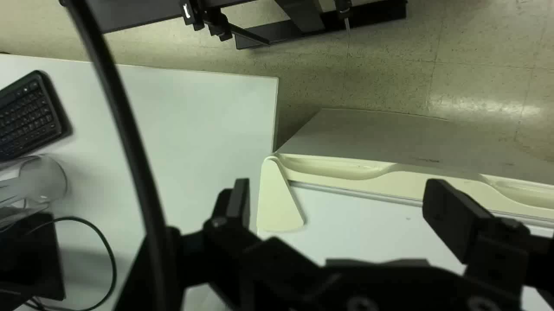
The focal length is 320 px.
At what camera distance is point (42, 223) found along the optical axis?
797mm

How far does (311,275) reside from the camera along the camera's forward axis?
82mm

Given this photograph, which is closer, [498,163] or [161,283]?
[161,283]

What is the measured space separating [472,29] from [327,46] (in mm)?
485

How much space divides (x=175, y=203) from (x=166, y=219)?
0.148ft

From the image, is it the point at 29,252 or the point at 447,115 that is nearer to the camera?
the point at 29,252

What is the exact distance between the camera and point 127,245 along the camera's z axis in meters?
0.746

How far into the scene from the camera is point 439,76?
1.122 metres

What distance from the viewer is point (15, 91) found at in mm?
721

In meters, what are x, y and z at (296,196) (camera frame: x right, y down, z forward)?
(0.027, 0.058, 0.461)

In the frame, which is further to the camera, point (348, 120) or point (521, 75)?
point (521, 75)

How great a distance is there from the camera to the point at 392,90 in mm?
1169

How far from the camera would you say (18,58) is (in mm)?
711

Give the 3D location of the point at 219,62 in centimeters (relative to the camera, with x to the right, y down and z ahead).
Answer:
(-24.7, -39.9, 133.8)

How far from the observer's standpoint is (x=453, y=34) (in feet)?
3.555

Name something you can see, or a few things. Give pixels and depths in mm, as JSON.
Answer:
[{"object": "fridge", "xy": [359, 229], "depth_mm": 451}, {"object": "white desk", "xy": [195, 125], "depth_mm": 632}]

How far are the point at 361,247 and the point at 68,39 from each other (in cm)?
163.7

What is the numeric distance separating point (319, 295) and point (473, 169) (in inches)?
17.85
